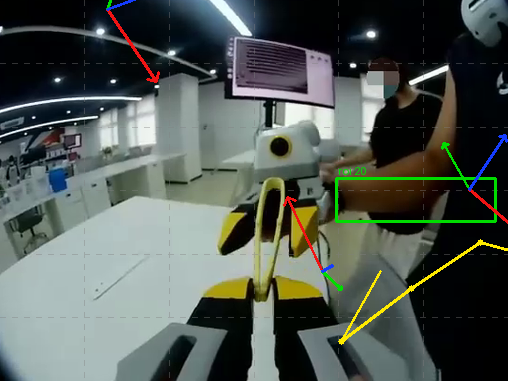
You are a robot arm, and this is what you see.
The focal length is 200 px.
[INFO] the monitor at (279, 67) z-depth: 0.84 metres
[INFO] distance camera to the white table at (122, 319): 0.32 metres
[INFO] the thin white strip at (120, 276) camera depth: 0.47 metres
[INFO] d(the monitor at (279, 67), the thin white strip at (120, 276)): 1.09 metres
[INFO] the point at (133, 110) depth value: 4.84 metres
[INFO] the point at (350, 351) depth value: 0.04 metres
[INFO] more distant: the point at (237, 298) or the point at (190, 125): The point at (190, 125)
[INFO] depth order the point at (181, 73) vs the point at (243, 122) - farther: The point at (243, 122)
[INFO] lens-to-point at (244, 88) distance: 0.82 metres
